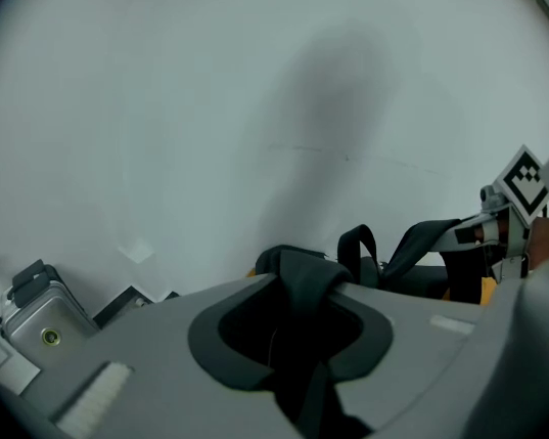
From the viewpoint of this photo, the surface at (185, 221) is 55 centimeters away.
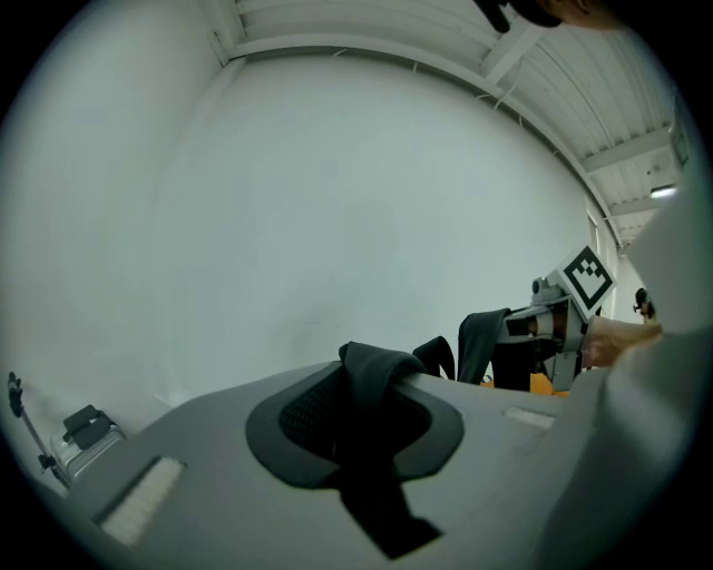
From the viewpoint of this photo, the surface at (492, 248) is 75 centimeters away.
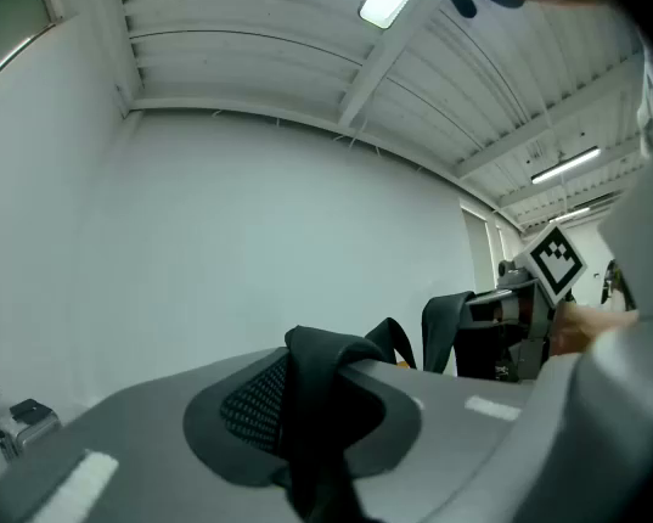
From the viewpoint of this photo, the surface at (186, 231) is 98 centimeters away.
